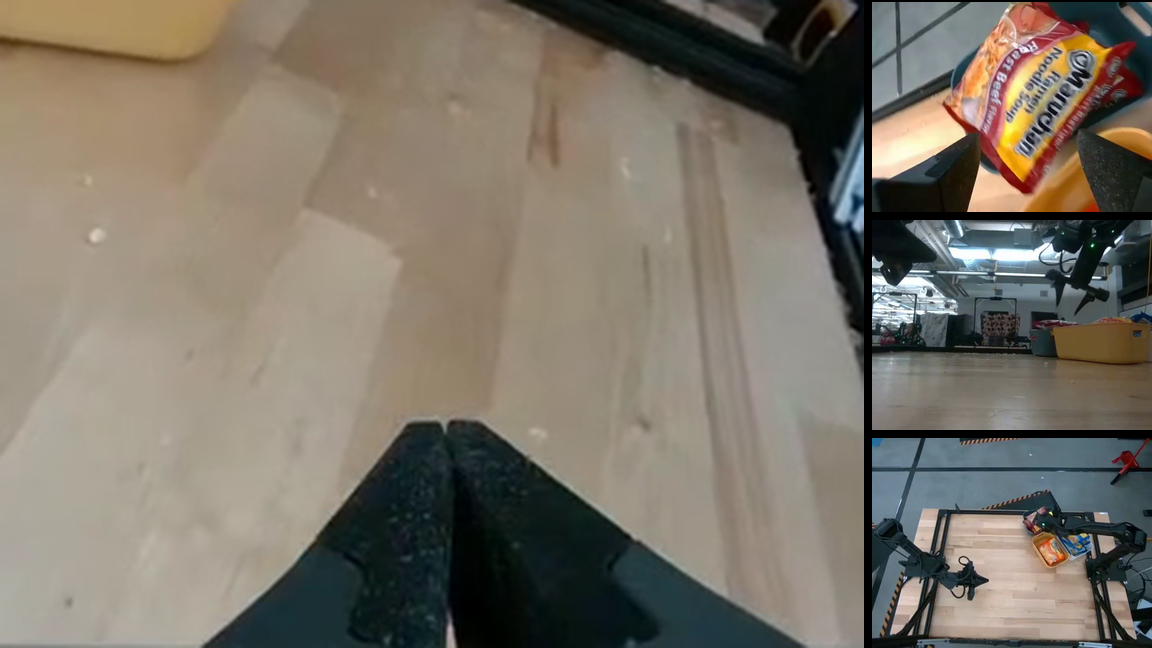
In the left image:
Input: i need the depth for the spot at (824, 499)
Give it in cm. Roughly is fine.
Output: 40
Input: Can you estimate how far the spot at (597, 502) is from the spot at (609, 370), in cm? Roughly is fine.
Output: 7
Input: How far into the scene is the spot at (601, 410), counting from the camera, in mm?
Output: 386
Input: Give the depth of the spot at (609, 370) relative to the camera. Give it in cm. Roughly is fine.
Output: 41
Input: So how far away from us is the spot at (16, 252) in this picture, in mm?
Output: 316
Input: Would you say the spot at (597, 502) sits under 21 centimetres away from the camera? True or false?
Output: false
